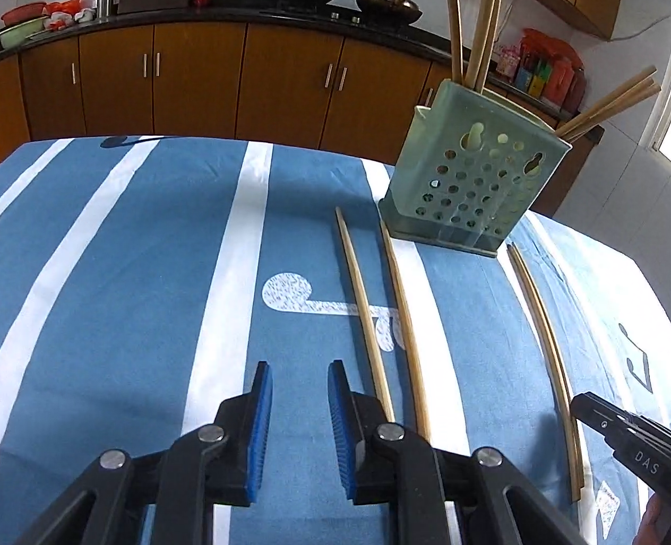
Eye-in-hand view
Please report the distance between the lens and pixel (327, 528). Measure in inches. Answer in a sentence.
=> From the viewpoint of this photo, pixel (327, 528) is 4.5 in away.
If I'm looking through this camera, how far away is the green perforated utensil holder at (471, 184) (inches)? Answer in a sentence.
=> The camera sees the green perforated utensil holder at (471, 184) at a depth of 9.6 in.
Given pixel (362, 335) and pixel (575, 263), return the one closer to the camera. Answer in a sentence.
=> Of the two, pixel (362, 335) and pixel (575, 263), the one nearest the camera is pixel (362, 335).
Please identify which of pixel (469, 166) and the blue striped tablecloth at (88, 291) is nearest the camera. Answer in a sentence.
=> Pixel (469, 166) and the blue striped tablecloth at (88, 291) differ in depth, and the closer of them is the blue striped tablecloth at (88, 291).
Give me the range from the camera to pixel (553, 432). Measure in inches. Answer in a sentence.
=> Pixel (553, 432) lies at roughly 7.1 in from the camera.
Depth to pixel (341, 92), please. Measure in inches. Answer in a sentence.
=> The camera depth at pixel (341, 92) is 47.4 in.
What is the depth value of pixel (229, 181) (inches)? Answer in a sentence.
=> Pixel (229, 181) lies at roughly 11.0 in from the camera.
Please estimate how far pixel (341, 92) lies from the blue striped tablecloth at (88, 291). Measure in inches. Answer in a sentence.
=> A string stretched from pixel (341, 92) to the blue striped tablecloth at (88, 291) would measure 51.2 in.
